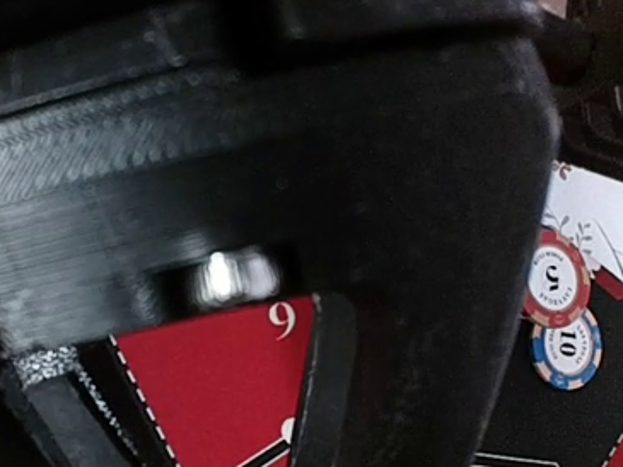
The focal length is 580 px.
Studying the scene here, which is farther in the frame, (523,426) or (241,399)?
(523,426)

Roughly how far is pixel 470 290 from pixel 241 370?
178mm

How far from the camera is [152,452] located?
0.621 ft

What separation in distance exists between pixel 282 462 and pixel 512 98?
0.619 feet

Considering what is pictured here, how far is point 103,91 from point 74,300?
13mm

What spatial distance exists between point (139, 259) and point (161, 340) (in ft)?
0.580

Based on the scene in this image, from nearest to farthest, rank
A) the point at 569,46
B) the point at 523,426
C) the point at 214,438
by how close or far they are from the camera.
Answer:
1. the point at 569,46
2. the point at 214,438
3. the point at 523,426

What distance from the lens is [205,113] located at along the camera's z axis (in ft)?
0.109

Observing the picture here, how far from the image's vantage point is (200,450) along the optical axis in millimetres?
194

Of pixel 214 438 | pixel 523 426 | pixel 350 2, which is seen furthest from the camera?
pixel 523 426

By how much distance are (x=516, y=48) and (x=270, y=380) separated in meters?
0.186

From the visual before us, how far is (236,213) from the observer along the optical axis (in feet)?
0.113

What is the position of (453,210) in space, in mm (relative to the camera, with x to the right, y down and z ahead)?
(9, -1, 36)

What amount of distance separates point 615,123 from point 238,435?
169mm

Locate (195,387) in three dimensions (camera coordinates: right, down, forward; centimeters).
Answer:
(-4.1, 5.5, 20.0)

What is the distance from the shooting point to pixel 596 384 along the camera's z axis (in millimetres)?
239

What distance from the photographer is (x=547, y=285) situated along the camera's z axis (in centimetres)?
21.9

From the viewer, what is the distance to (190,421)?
0.643 ft

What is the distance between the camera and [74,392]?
0.073 metres

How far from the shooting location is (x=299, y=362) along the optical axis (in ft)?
0.693

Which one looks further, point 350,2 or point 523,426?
point 523,426

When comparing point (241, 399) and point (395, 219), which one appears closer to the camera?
point (395, 219)

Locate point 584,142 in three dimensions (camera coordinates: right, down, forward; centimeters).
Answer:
(4.0, -1.3, 7.8)
